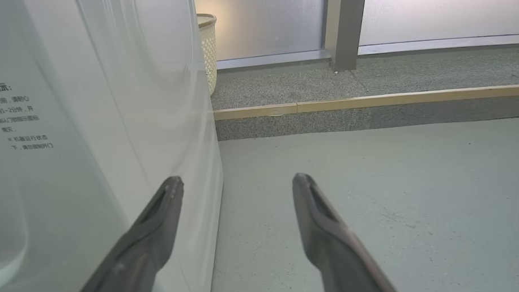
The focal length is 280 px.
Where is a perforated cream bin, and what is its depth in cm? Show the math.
Position in the image: (207, 19)
Edges: (205, 13), (216, 79)
Size in the image = √((216 - 205)² + (79 - 13)²) = 67 px
Real size ≈ 21.5 cm
Distance = focal length × real size / size in the image = 280 × 21.5 / 67 = 89.9 cm
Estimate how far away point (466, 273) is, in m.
0.51
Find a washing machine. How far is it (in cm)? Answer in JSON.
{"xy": [43, 90], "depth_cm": 16.1}
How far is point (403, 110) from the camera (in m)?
0.90
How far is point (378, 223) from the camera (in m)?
0.64
